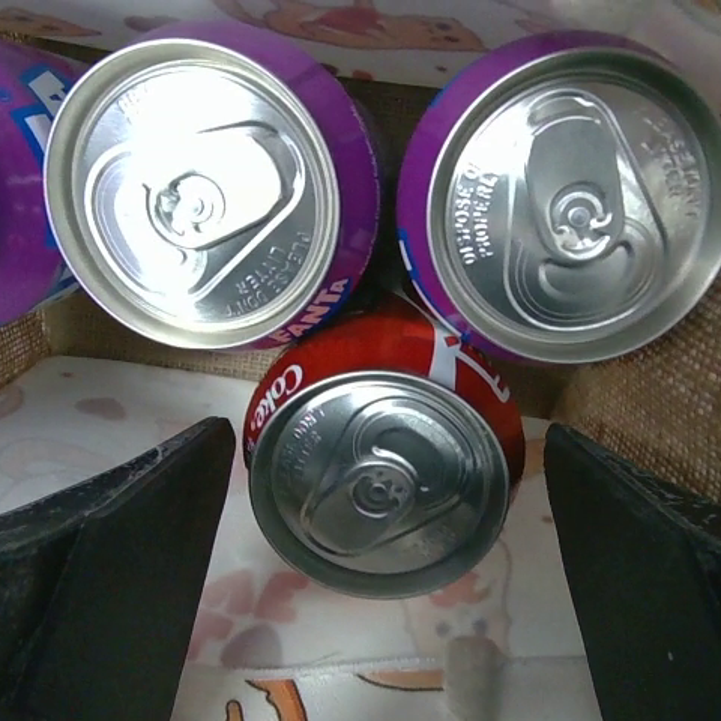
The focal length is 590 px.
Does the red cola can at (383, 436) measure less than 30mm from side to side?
no
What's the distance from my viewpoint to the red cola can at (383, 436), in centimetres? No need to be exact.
12
